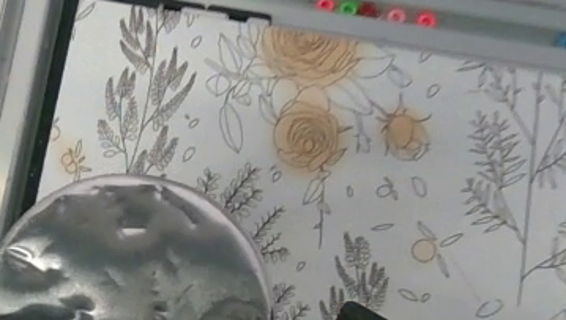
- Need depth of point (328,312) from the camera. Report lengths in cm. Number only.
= 27.4
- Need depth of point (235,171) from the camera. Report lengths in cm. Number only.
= 28.0
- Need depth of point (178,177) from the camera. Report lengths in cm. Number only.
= 27.8
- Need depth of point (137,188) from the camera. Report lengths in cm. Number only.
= 12.7
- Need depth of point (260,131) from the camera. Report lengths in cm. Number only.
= 28.4
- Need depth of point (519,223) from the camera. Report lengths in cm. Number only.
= 28.8
